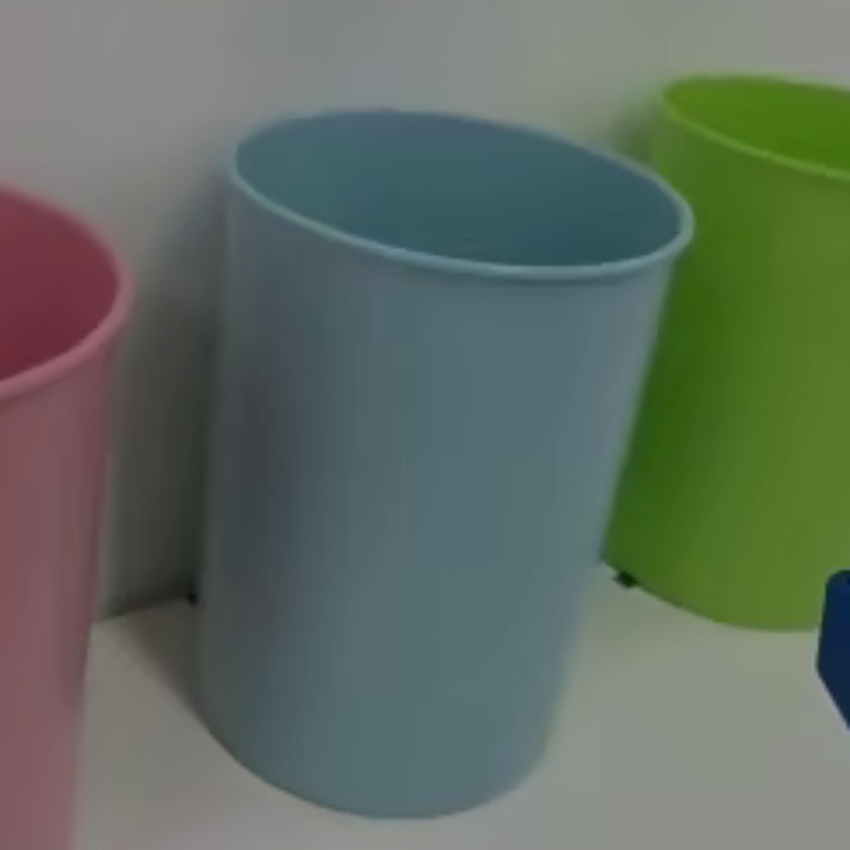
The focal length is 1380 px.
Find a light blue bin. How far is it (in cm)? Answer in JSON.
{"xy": [421, 512], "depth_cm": 45.3}
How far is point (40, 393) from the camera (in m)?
0.33
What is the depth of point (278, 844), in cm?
48.8
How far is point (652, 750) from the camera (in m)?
0.55
